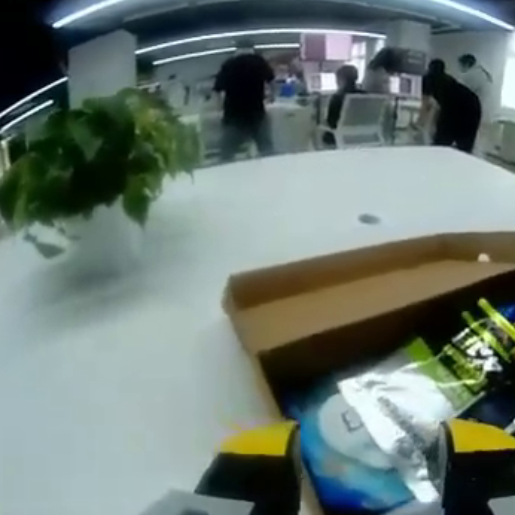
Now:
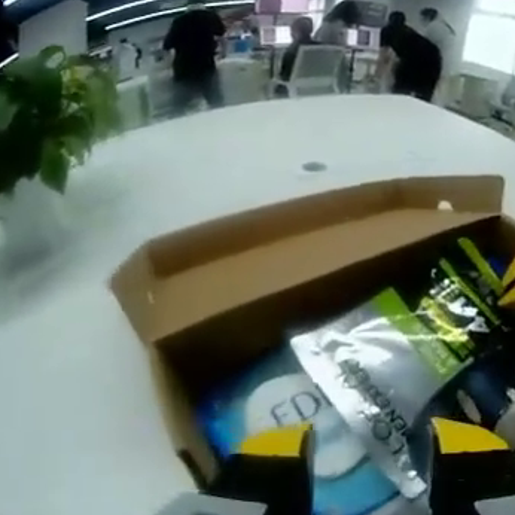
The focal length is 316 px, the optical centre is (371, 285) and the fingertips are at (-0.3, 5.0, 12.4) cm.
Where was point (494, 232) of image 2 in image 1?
out of view
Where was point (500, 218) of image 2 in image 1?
out of view
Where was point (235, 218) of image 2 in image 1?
[307, 262]
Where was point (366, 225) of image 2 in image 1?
[418, 273]
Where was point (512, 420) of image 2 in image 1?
out of view
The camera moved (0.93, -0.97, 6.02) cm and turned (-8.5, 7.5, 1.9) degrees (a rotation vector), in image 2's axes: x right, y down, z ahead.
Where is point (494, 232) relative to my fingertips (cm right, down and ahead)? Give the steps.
Match in image 1: out of view, so can't triangulate
Depth by eye: about 27.3 cm
Right of the camera: about 11.4 cm
Down from the camera: about -4.8 cm
From the fingertips = (right, down, depth) - fingertips = (11.4, -4.8, 27.3) - (-0.3, 5.0, 12.4) = (11.7, -9.8, 14.9) cm
Would the fingertips close on that exact spot? no
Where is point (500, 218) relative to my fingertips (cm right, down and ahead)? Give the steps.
Match in image 1: out of view, so can't triangulate
Depth by eye: about 26.6 cm
Right of the camera: about 11.8 cm
Down from the camera: about -6.1 cm
From the fingertips = (right, down, depth) - fingertips = (11.8, -6.1, 26.6) - (-0.3, 5.0, 12.4) = (12.1, -11.1, 14.2) cm
Would the fingertips close on that exact spot? no
